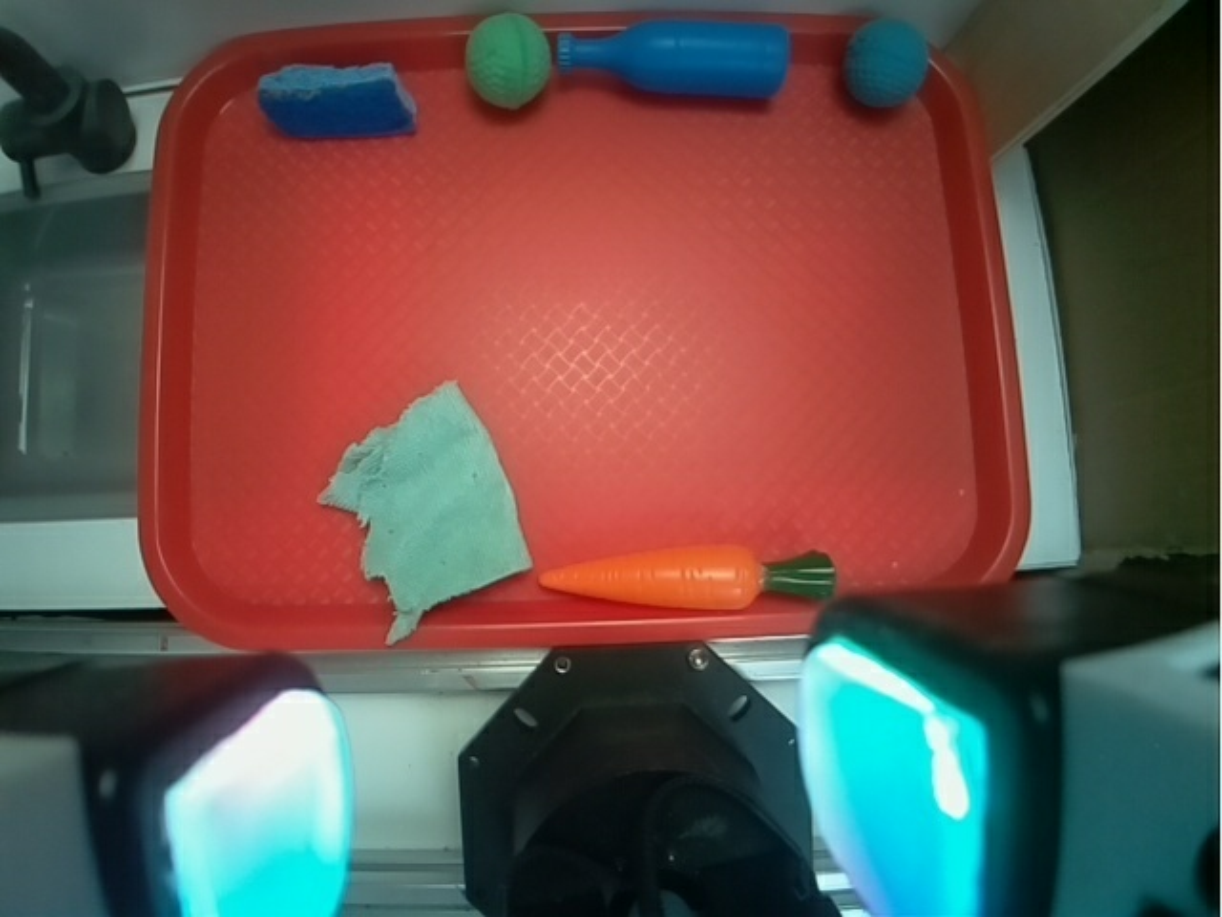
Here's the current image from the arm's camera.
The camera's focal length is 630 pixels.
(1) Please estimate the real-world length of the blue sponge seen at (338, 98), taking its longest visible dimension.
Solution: 7.4 cm.
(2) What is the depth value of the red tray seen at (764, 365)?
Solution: 30.3 cm.
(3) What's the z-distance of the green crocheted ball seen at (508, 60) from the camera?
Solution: 27.9 cm.
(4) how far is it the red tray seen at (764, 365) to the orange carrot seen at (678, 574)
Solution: 10.9 cm.
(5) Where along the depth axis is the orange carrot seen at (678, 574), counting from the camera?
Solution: 27.8 cm.
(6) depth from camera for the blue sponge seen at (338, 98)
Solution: 29.0 cm.
